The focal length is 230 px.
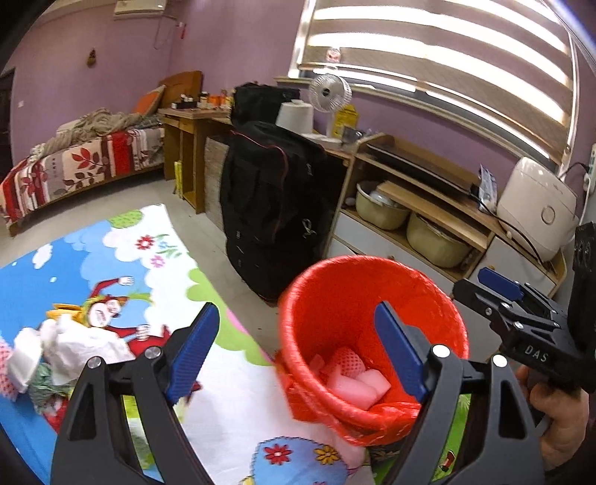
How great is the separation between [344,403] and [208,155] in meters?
1.409

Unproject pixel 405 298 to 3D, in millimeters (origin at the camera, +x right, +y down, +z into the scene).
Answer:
(182, 90, 351)

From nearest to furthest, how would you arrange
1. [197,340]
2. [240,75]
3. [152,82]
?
1. [197,340]
2. [240,75]
3. [152,82]

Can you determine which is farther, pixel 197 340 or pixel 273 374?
pixel 273 374

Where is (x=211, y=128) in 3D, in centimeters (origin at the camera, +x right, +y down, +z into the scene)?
(-53.6, -73.0, 123.6)

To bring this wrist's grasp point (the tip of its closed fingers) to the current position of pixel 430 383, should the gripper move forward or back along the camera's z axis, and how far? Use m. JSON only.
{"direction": "back", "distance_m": 0.074}

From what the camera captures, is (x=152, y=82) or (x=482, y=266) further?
(x=152, y=82)

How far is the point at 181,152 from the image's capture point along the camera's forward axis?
1437mm

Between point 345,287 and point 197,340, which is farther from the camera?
point 345,287

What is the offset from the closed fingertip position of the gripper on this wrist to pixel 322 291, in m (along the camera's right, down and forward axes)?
(0.037, 0.034, 0.201)

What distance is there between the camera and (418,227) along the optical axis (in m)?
0.613

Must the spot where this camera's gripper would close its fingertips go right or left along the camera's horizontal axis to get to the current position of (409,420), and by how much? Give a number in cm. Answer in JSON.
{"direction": "right", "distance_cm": 10.2}

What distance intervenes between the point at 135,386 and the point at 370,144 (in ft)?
2.429

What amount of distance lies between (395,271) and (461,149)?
69.0 cm

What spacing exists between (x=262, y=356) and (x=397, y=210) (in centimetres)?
61.0

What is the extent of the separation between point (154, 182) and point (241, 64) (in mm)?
1362

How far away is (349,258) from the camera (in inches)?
13.60

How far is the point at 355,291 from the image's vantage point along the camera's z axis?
0.368 meters

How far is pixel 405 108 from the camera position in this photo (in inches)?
29.45

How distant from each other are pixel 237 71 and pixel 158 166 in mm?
1167

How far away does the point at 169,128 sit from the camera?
5.315ft

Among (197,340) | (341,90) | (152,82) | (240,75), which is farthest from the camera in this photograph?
(152,82)

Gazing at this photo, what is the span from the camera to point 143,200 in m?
1.587

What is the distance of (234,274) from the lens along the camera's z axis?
1.159 metres

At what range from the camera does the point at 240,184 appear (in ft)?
2.775

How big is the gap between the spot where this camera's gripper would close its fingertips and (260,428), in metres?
0.147

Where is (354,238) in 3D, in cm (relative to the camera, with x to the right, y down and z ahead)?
(20.0, -2.4, 79.2)
